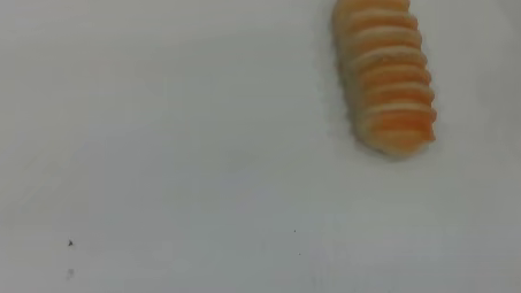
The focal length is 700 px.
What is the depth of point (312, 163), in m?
0.519
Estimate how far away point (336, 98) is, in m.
0.542
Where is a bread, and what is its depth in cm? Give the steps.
Pixel: (382, 62)
Edges: (341, 77), (425, 57)
Size in pixels = √((425 - 341)² + (77 - 57)²) = 86 px
Actual size ≈ 6.4 cm
Depth = focal length × actual size / size in pixels = 700 × 6.4 / 86 = 52.1 cm
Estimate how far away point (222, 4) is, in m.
0.563
